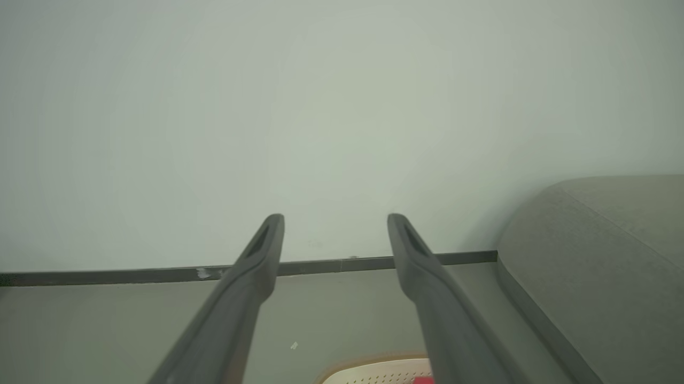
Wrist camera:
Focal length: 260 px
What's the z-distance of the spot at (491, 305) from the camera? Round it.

64cm

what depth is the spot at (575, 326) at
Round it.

44cm

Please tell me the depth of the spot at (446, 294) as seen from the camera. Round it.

7cm

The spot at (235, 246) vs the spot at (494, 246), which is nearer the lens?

the spot at (235, 246)

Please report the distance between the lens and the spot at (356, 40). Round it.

42cm

